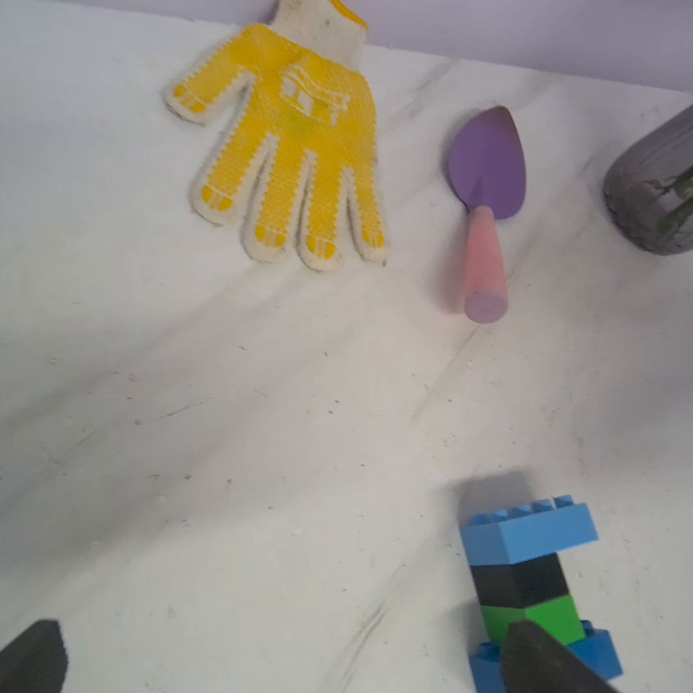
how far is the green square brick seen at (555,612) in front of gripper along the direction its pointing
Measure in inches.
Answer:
3 inches
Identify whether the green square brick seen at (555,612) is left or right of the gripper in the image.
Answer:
right
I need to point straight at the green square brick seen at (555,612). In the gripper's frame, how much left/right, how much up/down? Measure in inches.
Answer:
5 inches right and 4 inches down
